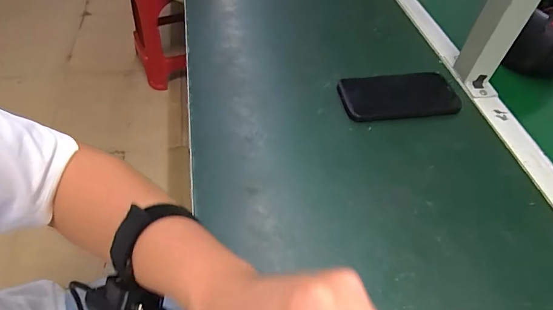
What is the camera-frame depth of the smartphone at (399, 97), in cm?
49.1
